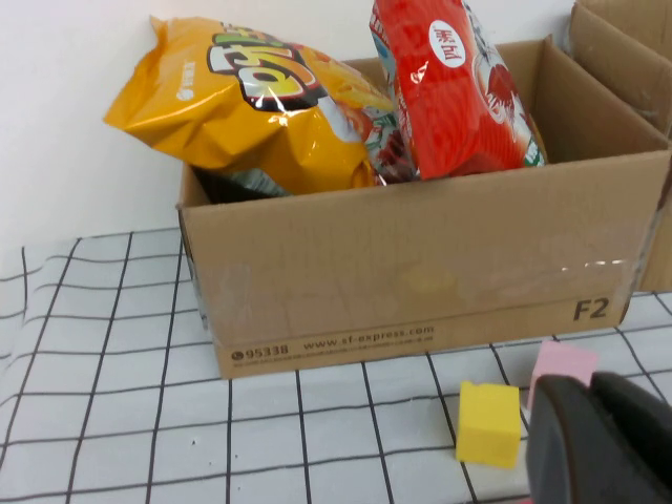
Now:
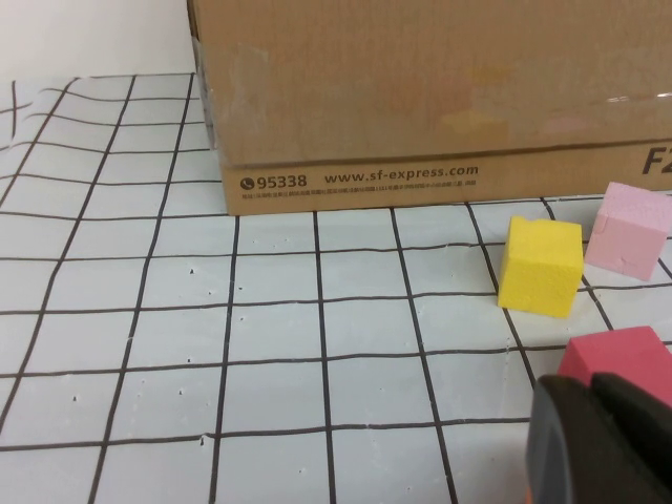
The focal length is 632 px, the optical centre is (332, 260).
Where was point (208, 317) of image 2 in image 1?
[210, 488]
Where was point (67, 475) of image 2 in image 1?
out of view
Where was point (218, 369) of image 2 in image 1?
out of view
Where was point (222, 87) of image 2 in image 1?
[213, 292]
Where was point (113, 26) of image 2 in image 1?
[111, 195]
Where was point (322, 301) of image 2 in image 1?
[307, 465]
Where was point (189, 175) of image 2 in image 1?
[186, 338]
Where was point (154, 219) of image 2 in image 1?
[158, 389]
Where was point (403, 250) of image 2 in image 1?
[374, 406]
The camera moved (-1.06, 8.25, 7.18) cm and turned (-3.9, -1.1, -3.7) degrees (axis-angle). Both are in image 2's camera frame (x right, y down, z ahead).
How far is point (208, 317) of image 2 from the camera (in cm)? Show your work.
Same point in image 1: (210, 488)
Lens distortion: small
With the camera's turn undone = (210, 488) rotated by (3.9, 1.1, 3.7) degrees = (212, 432)
Disparity in y = 432 - 317 = 115 px
Pixels from centre = 432 - 260 = 172 px
Depth = (focal length · move down - pixels from centre · move ahead) / disparity = (632 · 8.25 - 172 · 7.18) / 115 = (5214 - 1234.96) / 115 = 3979.04 / 115 = 34.6 cm
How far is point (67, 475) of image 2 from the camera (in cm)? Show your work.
Same point in image 1: out of view, so can't triangulate
Estimated depth ≈ 27.6 cm
